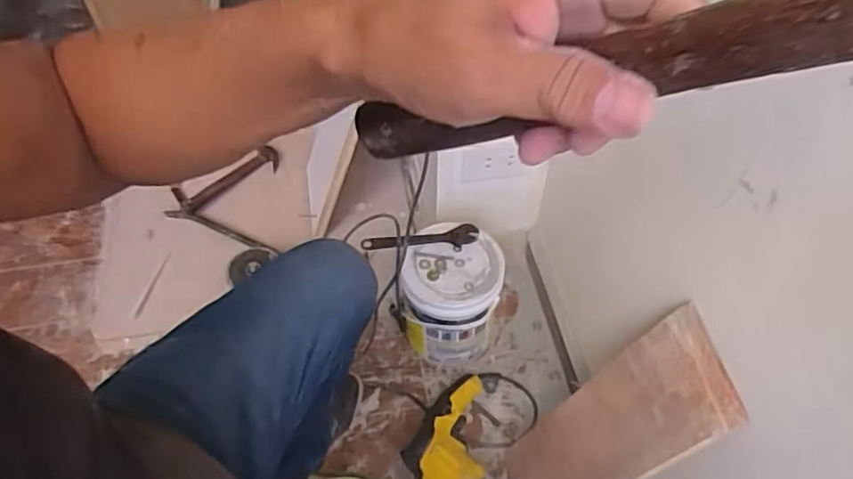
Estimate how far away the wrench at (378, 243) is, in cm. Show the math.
Edge pixels: (361, 249), (479, 231)
Real size across the view ≈ 19.8 cm
Size in the image = sqrt((479 - 361)^2 + (249 - 231)^2) = 119 px
Focal length ≈ 630 px
Distance from the camera = focal length * real size / size in the image = 630 * 19.8 / 119 = 104.8 cm
